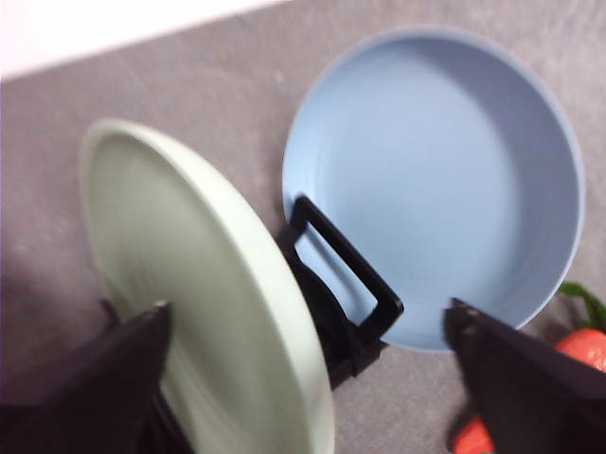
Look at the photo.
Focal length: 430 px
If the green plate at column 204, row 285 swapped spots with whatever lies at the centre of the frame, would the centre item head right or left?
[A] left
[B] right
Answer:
A
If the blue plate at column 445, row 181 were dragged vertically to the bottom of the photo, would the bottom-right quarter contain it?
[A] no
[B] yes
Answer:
B
